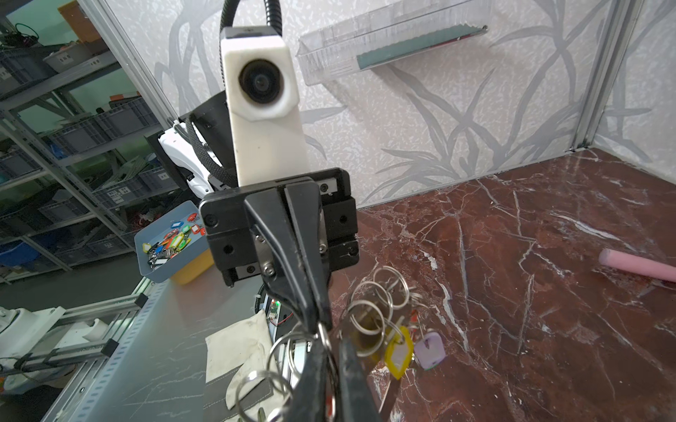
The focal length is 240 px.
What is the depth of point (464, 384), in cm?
33.0
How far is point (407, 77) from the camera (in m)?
0.574
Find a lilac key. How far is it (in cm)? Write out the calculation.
Position in the image: (430, 353)
Edges: (418, 362), (442, 339)
Span in the image = sqrt((442 - 418)**2 + (362 - 339)**2) = 33 px
Physical span ~ 5.2 cm
Depth = focal length * physical span / span in the image = 240 * 5.2 / 33 = 37.8 cm
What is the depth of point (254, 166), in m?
0.156
